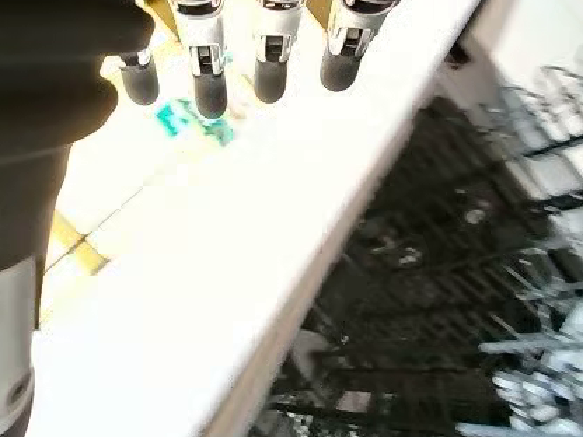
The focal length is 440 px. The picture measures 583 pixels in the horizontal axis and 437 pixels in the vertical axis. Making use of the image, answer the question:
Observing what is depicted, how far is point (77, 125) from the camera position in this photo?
0.182ft

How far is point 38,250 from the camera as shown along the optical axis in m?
0.059

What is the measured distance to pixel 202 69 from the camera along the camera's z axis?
0.170 metres

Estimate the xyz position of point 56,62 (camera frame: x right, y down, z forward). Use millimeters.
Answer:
(-28, -19, 50)

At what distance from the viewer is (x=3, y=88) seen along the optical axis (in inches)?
1.80

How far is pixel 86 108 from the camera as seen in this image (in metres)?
0.056

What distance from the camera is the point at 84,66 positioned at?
0.054 meters

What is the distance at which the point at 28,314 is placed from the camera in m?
0.064

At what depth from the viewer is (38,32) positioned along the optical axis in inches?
1.82

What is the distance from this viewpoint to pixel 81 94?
5.5cm
